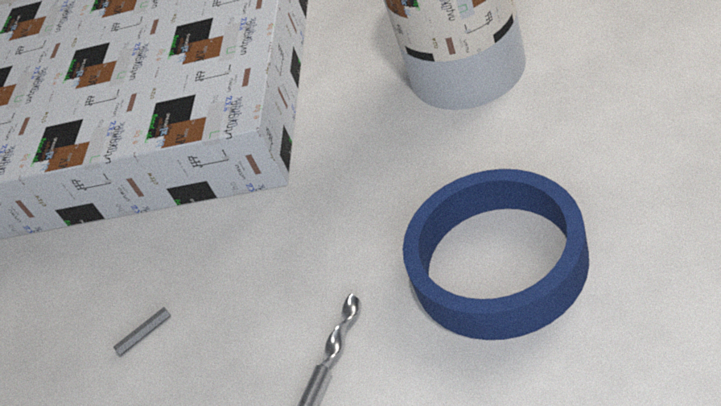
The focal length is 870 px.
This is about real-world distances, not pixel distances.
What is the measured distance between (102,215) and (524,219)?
0.277 m

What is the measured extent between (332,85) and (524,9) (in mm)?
141

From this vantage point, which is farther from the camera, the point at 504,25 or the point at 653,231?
the point at 504,25

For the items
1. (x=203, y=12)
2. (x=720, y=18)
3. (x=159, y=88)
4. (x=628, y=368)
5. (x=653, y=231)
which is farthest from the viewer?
(x=203, y=12)

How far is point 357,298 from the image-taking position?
18.20 inches

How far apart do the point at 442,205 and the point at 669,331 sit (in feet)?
0.432

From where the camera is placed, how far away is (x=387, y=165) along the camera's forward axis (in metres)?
0.530

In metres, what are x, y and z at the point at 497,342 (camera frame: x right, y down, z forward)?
(0.068, 0.069, 0.427)

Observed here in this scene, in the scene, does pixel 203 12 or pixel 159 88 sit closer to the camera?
pixel 159 88

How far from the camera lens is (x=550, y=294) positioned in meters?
0.410

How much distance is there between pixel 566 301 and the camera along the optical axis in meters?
0.422

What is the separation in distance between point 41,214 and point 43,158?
42mm

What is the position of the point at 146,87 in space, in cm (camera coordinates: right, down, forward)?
(-14.1, -7.6, 57.0)

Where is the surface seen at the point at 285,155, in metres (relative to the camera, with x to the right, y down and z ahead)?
(-0.048, -0.030, 0.549)

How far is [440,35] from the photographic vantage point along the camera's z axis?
0.501 meters

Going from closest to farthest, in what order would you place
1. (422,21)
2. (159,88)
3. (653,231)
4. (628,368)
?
(628,368) < (653,231) < (422,21) < (159,88)

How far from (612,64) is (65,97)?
36.1cm

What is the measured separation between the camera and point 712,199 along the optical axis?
1.460 feet

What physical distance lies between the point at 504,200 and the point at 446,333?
0.276 ft

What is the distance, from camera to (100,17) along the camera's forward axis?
649mm

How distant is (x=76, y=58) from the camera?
62.0 centimetres

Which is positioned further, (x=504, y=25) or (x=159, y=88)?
(x=159, y=88)

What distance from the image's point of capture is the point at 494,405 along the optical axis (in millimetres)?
405
